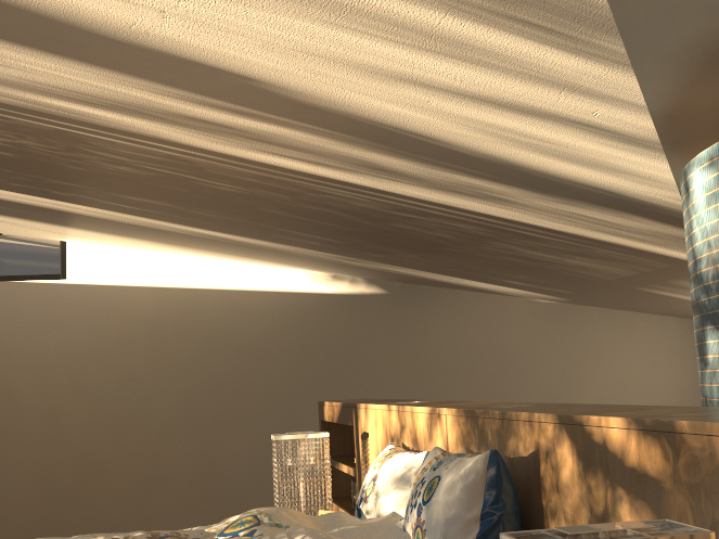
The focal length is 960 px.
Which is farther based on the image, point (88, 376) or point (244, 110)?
point (88, 376)

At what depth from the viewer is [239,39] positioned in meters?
2.96

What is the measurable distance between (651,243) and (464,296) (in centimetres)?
271

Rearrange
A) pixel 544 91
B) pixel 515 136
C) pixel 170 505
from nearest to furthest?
pixel 544 91 < pixel 515 136 < pixel 170 505

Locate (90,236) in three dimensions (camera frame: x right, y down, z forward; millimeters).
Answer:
(-2000, -242, 7115)

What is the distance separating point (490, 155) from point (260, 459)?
13.8ft

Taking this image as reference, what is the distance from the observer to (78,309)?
734 centimetres

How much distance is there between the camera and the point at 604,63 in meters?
2.85

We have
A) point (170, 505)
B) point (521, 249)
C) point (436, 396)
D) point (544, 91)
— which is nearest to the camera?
point (544, 91)

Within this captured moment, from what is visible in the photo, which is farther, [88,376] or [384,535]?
[88,376]

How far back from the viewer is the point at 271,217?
5683mm

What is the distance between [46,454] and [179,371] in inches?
45.3

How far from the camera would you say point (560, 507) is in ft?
6.87

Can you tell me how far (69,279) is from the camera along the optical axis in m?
7.35

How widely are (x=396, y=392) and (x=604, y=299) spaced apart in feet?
5.95

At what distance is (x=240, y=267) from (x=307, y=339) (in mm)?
786

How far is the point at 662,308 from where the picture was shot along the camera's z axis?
25.6 feet

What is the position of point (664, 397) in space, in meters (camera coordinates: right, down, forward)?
(2.57, 1.08, 8.10)

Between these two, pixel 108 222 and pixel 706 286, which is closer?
pixel 706 286

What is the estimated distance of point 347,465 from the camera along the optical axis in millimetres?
4856

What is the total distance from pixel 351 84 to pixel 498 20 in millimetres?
748

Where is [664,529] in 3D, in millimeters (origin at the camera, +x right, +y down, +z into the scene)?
(406, 347, 1281)

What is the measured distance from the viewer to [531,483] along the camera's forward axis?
226cm
